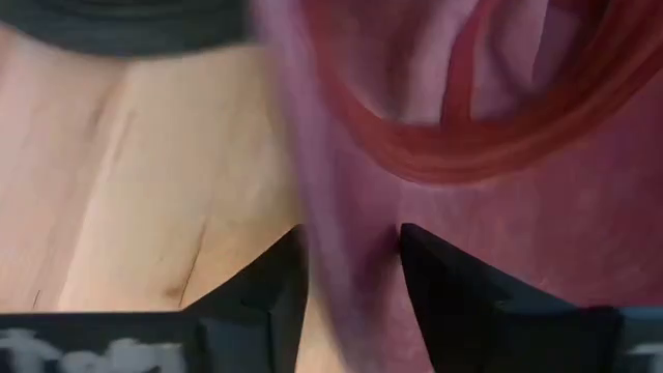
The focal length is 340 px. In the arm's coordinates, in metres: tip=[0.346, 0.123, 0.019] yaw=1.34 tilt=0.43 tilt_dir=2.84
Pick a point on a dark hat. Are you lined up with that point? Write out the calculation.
Dark hat: at (116, 27)
Where the gripper would land: (356, 240)
Gap right in the image: about -0.097 m
Gap up in the image: about 0.084 m
Image right, in the arm's axes = (cos(yaw), sin(yaw)) = (cos(1.34), sin(1.34)) = (0.229, 0.973)
Image up, in the arm's axes = (-sin(yaw), cos(yaw)) = (-0.973, 0.229)
Move = gap right * image right + gap up * image up = -0.097 * (0.229, 0.973) + 0.084 * (-0.973, 0.229) = (-0.104, -0.075) m
Target = tip + move = (0.346, 0.123) + (-0.104, -0.075) = (0.242, 0.048) m
Distance to move = sqrt((-0.104)^2 + (-0.075)^2) = 0.128 m
Lined up (within 0.02 m)? 0.128 >= 0.02, so no
